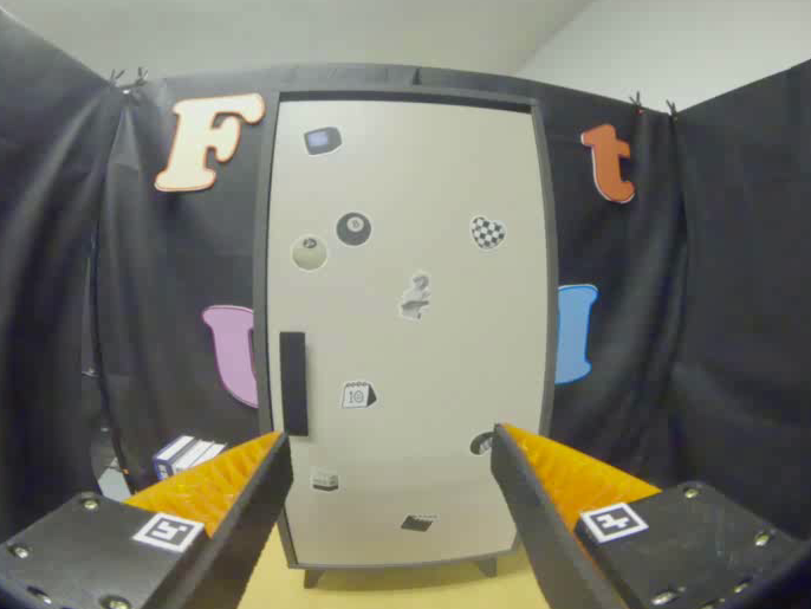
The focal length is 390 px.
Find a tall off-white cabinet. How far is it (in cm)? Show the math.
Position in the image: (408, 339)
Opposite edges: (267, 332), (550, 332)
Apparent size = 550 − 267 = 283 px
Physical size ≈ 35.6 cm
Depth = focal length × physical size ÷ apparent size = 390 × 35.6 ÷ 283 = 49.1 cm
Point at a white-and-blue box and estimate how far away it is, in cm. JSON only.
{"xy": [186, 454], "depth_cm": 62.1}
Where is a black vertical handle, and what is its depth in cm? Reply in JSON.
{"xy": [293, 382], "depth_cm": 44.5}
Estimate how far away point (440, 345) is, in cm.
46.2
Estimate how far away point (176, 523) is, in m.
0.07
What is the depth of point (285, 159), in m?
0.46
